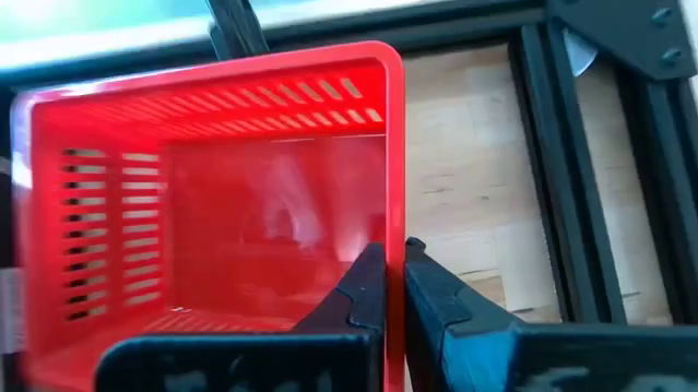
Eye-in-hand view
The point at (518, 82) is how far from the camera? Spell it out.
Nineteen centimetres.
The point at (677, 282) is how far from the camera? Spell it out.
Seventeen centimetres.
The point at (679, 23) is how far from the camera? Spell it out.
Seventeen centimetres.
